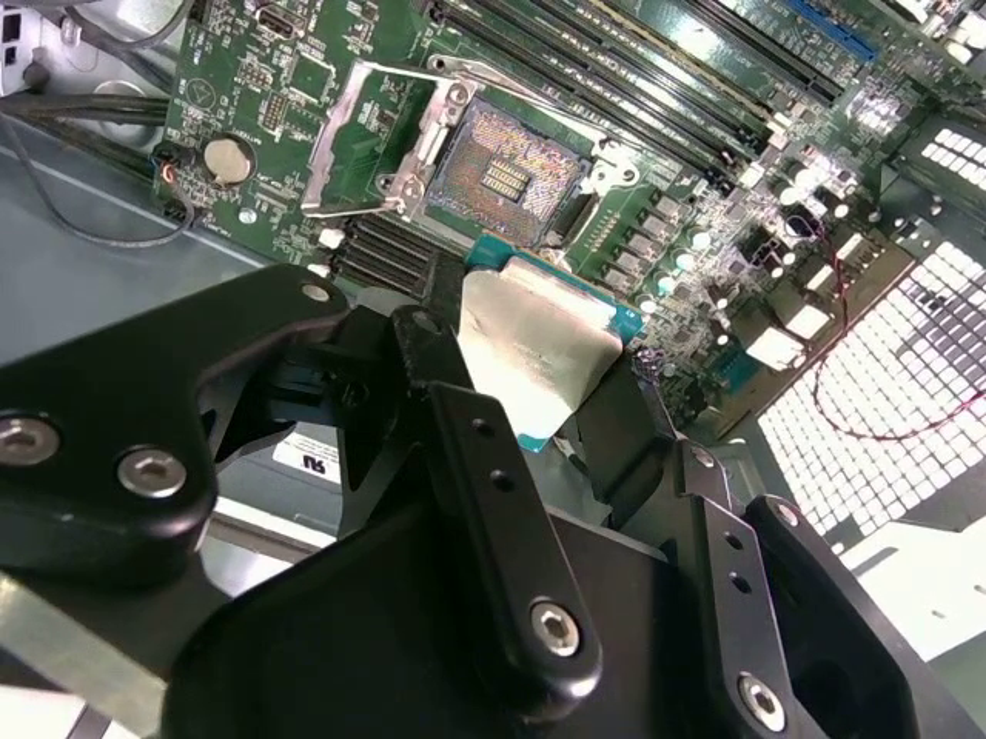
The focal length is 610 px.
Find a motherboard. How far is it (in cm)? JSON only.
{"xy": [683, 153], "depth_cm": 26.4}
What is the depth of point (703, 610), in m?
0.08
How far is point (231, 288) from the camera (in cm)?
9.5
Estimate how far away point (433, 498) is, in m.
0.08
